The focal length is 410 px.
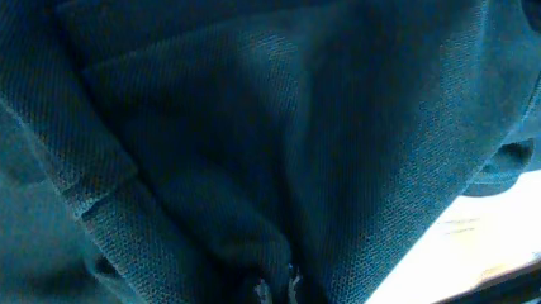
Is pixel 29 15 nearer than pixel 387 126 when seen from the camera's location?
Yes

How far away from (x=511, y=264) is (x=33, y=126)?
45.4 cm

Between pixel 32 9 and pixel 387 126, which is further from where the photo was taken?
pixel 387 126

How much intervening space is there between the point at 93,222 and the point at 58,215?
72mm

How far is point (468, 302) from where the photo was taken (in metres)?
0.42

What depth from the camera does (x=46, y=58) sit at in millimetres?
122

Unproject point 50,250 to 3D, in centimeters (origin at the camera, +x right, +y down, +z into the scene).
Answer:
(-9.6, 4.3, 18.2)

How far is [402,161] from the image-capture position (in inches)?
5.95

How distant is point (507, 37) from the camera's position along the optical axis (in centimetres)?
18.4

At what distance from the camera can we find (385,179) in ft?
0.49

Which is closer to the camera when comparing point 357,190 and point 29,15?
point 29,15

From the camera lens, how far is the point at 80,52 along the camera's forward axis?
133 millimetres

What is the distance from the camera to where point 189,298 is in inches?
4.22

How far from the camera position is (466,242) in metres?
0.35

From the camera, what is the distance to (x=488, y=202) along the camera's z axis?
326 mm

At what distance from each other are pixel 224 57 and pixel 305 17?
0.122 ft

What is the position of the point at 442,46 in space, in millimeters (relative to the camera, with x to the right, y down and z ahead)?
(69, -42, 160)

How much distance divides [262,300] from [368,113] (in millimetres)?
102

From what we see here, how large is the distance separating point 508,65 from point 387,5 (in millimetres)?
69

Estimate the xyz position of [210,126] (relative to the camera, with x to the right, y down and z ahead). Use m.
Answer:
(-0.022, -0.010, 0.151)

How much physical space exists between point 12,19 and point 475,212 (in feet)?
1.08
